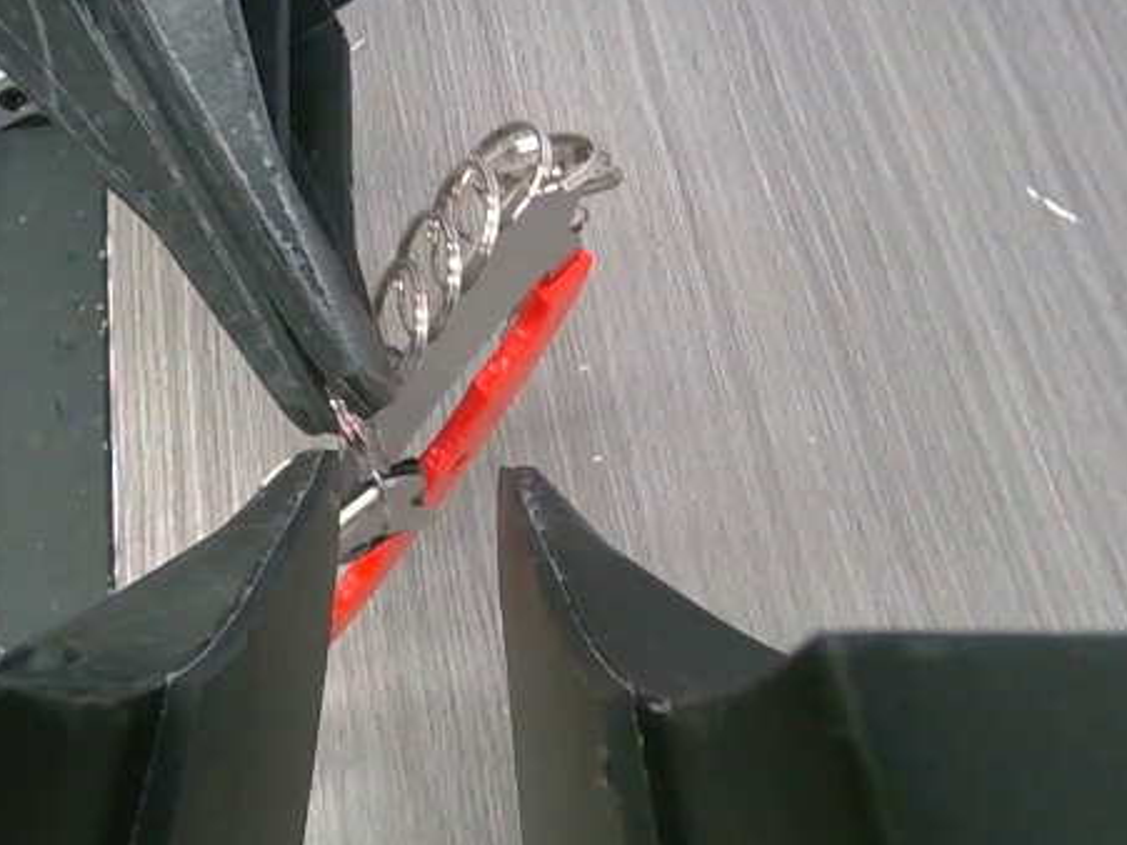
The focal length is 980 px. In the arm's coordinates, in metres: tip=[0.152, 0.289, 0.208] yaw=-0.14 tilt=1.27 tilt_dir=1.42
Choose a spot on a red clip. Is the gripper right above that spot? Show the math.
Red clip: at (546, 306)
Going straight down, the gripper lands at: (413, 527)
Gap right in the image ≈ 0.023 m
Gap up in the image ≈ 0.037 m
Image right, in the arm's axes = (cos(yaw), sin(yaw)) = (cos(-0.14), sin(-0.14)) = (0.990, -0.140)
Image up, in the arm's axes = (-sin(yaw), cos(yaw)) = (0.140, 0.990)
Move = gap right × image right + gap up × image up = 0.023 × (0.990, -0.140) + 0.037 × (0.140, 0.990) = (0.028, 0.033) m
Target = tip + move = (0.152, 0.289) + (0.028, 0.033) = (0.180, 0.322) m
Length of the move = √(0.028² + 0.033²) = 0.043 m
Lined up (within 0.02 m)? 0.043 ≥ 0.02, so no
